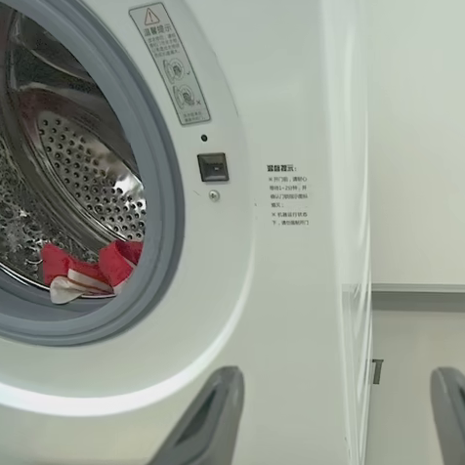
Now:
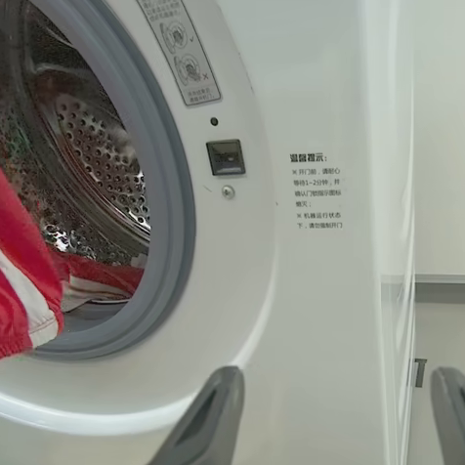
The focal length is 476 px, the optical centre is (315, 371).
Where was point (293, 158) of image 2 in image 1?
[269, 168]
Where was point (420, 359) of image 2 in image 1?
[377, 359]
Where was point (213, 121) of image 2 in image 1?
[203, 137]
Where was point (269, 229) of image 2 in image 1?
[247, 227]
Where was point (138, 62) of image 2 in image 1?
[140, 87]
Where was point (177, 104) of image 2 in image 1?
[173, 122]
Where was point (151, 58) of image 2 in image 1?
[152, 84]
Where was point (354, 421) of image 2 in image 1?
[319, 394]
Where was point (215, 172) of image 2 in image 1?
[203, 179]
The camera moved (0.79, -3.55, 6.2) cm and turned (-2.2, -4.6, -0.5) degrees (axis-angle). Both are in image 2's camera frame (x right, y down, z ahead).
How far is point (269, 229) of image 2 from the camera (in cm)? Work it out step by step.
In image 1: (247, 227)
Lens distortion: small
With the camera's turn undone = (247, 227) rotated by (2.2, 4.6, 0.5) degrees = (286, 208)
Disparity in y = 208 - 229 = -21 px
Pixels from centre = 208 - 371 = -163 px
Depth = (focal length * move down - pixels from centre * move ahead) / disparity = (476 * (-3.55) - (-163) * 6.2) / (-21) = (-1689.8 - (-1010.6)) / (-21) = -679.2 / (-21) = 32.3 cm
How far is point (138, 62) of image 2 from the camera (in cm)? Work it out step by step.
In image 1: (140, 87)
Lens distortion: small
With the camera's turn undone = (140, 87) rotated by (2.2, 4.6, 0.5) degrees = (181, 68)
Disparity in x = 181 - 138 = 43 px
Pixels from centre = 181 - 315 = -134 px
Depth = (focal length * move right - pixels from centre * move ahead) / disparity = (476 * 0.79 - (-134) * 6.2) / 43 = (376.04 - (-830.8)) / 43 = 1206.84 / 43 = 28.1 cm
